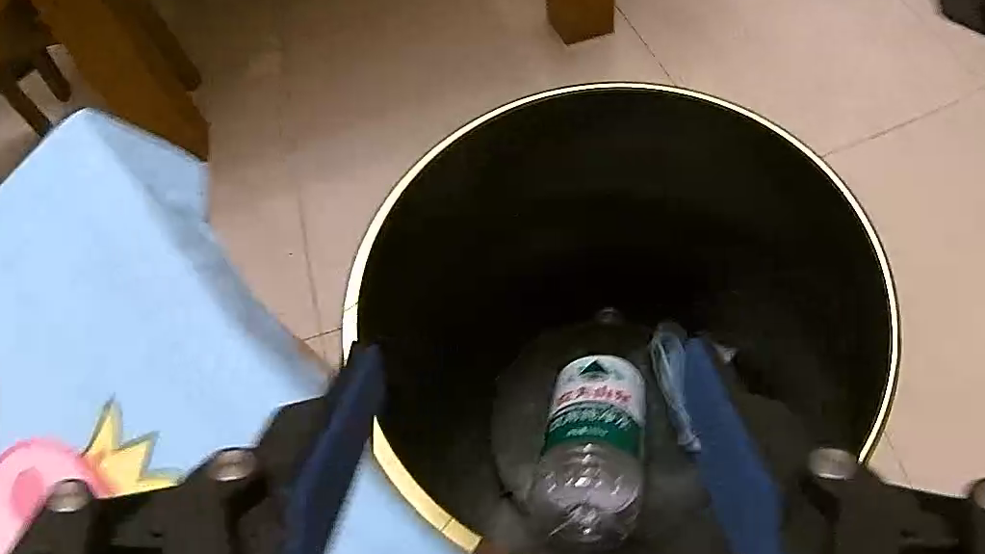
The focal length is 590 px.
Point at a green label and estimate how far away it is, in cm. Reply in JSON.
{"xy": [601, 395], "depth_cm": 32.7}
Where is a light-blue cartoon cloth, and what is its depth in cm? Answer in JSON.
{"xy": [88, 286], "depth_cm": 21.5}
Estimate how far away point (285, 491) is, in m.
0.069
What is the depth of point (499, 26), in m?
0.985
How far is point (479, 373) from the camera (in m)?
0.350
